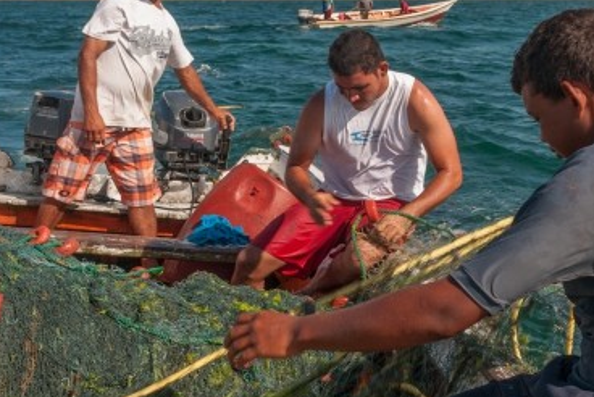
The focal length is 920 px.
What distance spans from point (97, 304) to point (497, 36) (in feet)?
132

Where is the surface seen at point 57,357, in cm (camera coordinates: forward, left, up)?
(397, 104, -69)

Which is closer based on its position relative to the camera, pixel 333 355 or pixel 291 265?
pixel 333 355

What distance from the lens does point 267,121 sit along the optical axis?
16353 mm

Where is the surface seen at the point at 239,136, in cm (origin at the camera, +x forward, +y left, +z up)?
(1391, 87, 95)

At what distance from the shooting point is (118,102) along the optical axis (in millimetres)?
5986

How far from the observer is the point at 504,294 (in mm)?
2150

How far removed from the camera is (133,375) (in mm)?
3981

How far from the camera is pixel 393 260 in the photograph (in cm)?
415

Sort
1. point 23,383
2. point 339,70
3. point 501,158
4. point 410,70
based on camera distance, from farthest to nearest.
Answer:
point 410,70 → point 501,158 → point 339,70 → point 23,383

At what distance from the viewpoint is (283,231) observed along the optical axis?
5187mm

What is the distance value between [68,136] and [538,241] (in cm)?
440

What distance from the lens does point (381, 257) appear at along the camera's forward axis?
4405 mm

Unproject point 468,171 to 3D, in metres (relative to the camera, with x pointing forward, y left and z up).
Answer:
(13.10, -2.44, 0.38)

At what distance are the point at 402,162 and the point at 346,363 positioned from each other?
185 cm

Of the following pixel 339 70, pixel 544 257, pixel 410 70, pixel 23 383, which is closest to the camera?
pixel 544 257

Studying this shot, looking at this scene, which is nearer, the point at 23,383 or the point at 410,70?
the point at 23,383

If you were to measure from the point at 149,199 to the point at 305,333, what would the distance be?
405cm

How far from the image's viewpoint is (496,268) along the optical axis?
2.15 m

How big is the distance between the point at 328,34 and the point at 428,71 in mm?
20144

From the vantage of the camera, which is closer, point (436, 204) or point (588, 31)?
point (588, 31)

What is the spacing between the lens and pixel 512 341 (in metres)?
3.69

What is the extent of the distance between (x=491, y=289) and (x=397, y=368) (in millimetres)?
1340
